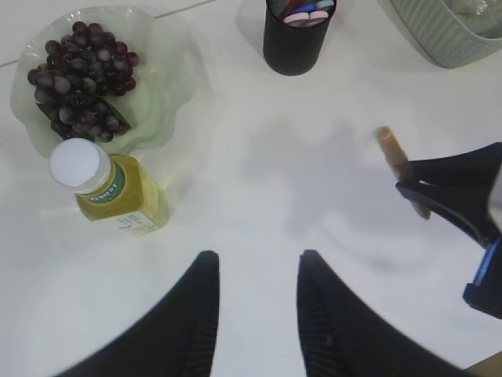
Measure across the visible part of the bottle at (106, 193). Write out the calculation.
Physical span ≈ 6.4 cm
Endpoints: (97, 220), (121, 154)
Span in pixels = √((121 − 97)² + (220 − 154)²) = 70 px
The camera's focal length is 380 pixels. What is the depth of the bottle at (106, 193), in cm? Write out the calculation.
Distance = focal length × physical span / span in pixels = 380 × 6.4 / 70 = 34.7 cm
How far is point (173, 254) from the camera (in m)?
0.473
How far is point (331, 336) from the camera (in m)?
0.077
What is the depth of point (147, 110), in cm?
52.1
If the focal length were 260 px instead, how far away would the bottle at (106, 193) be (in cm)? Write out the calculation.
Distance = focal length × physical span / span in pixels = 260 × 6.4 / 70 = 23.8 cm
